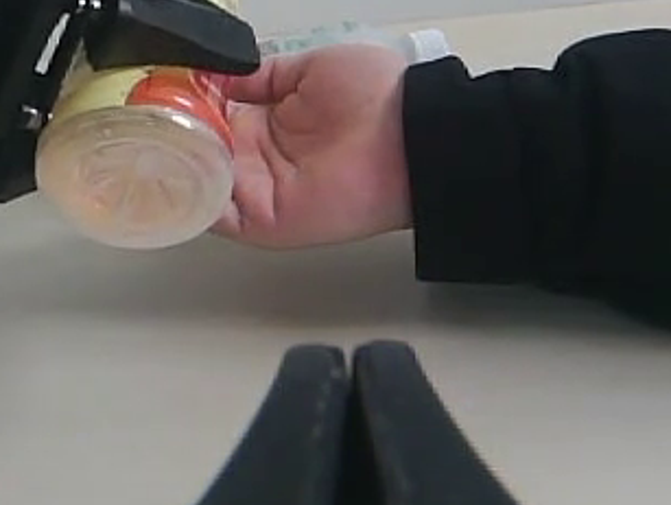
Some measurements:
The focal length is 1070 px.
| the point at (571, 335) z distance from camera | 0.43 m. |
| the point at (562, 154) z distance from camera | 0.38 m. |
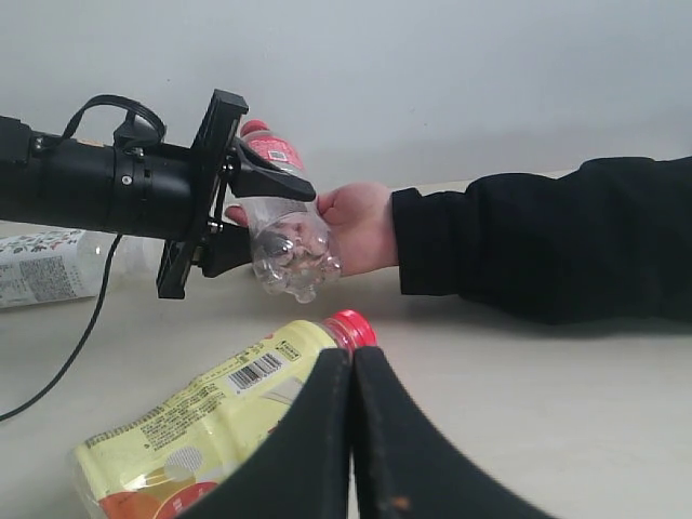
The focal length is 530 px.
| the white-green label at pixel (43, 271) z distance from camera | 0.51 m. |
| the point at (271, 214) z distance from camera | 0.37 m. |
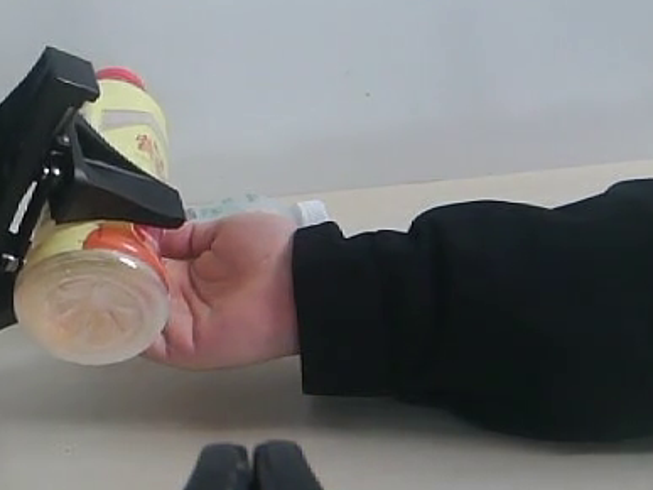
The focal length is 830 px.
| the point at (647, 185) z distance from camera | 0.41 m. |
| the point at (437, 48) z distance from camera | 0.66 m. |
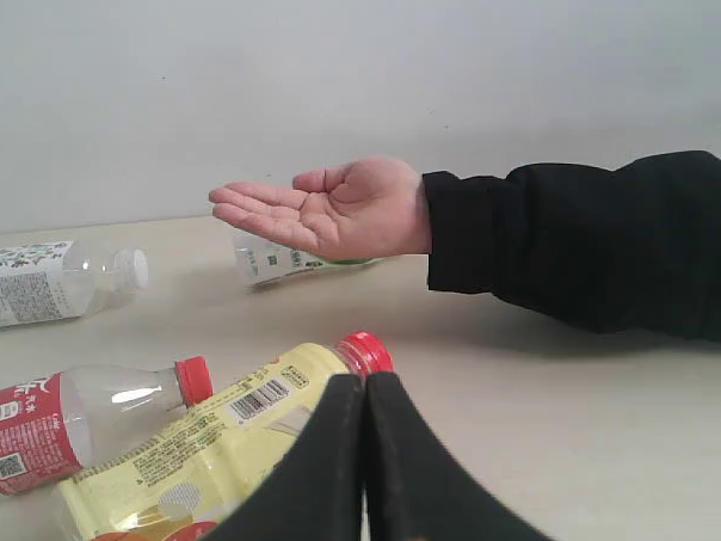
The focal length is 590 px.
| the black sleeve at pixel (585, 240) z distance from camera | 0.35 m. |
| the point at (252, 6) z distance from camera | 0.59 m. |
